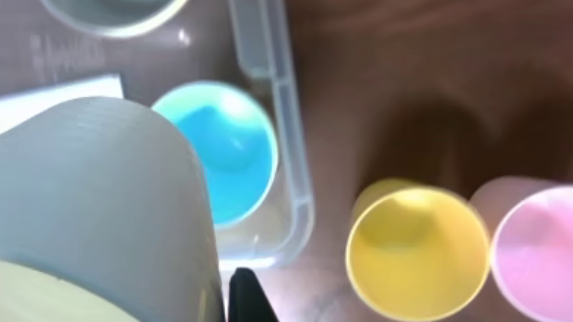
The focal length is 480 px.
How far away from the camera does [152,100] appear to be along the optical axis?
14.29 inches

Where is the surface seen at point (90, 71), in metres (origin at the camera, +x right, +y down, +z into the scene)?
(-0.157, -0.072, 0.362)

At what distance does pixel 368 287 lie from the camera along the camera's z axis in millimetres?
299

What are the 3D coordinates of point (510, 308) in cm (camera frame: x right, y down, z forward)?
(15.7, 10.4, 37.1)

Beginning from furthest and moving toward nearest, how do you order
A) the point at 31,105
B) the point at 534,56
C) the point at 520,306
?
the point at 31,105
the point at 534,56
the point at 520,306

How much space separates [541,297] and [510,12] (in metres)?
0.183

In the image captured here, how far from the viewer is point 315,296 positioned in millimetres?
379

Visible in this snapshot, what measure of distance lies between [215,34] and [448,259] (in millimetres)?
222

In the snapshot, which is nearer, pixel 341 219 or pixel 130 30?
pixel 130 30

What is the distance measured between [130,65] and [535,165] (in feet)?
0.991

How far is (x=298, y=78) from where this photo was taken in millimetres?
355

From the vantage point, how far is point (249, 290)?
0.274 ft

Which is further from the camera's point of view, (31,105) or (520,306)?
(31,105)

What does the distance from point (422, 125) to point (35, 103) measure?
0.993ft

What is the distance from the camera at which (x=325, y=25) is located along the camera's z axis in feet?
1.143

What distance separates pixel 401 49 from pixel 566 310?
185 mm

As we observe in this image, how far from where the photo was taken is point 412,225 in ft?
1.183

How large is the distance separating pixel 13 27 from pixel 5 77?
4.3 centimetres

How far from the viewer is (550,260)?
13.18 inches

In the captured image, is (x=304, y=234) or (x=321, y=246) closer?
(x=304, y=234)

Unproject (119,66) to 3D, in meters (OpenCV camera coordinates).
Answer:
(-0.132, -0.074, 0.360)

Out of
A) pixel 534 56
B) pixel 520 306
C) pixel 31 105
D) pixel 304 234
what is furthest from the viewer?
pixel 31 105

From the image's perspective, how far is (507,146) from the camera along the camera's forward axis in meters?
0.354
